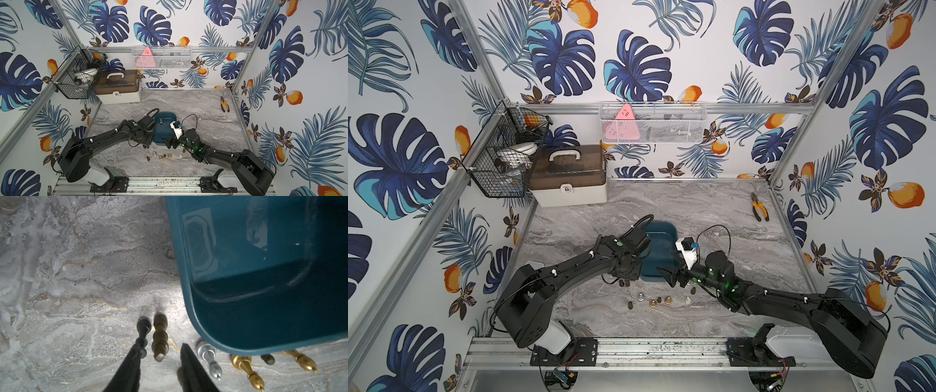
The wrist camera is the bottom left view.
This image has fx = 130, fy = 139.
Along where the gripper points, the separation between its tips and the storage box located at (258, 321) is 2.5cm.
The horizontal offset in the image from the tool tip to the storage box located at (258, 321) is 8.7cm right.
